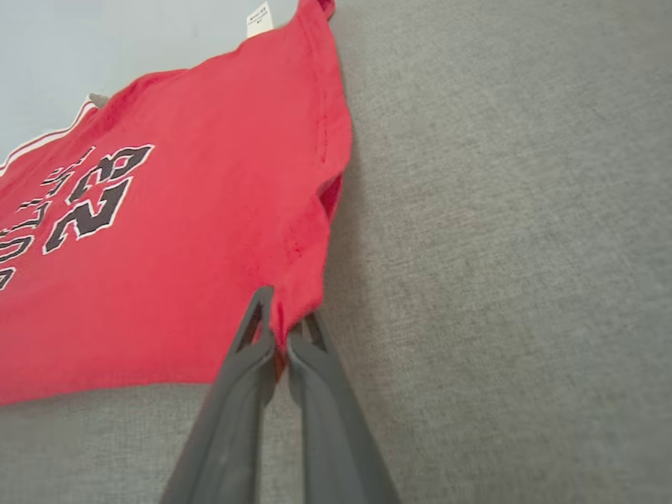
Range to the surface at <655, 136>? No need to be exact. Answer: 15 cm
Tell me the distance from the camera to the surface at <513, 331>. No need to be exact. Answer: 12 cm
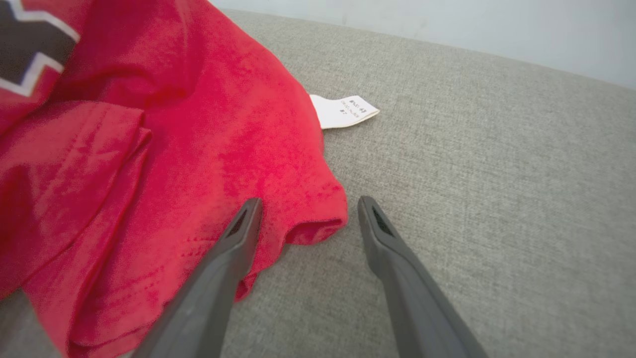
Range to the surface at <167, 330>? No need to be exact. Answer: 6 cm
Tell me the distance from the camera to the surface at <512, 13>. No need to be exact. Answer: 26 cm
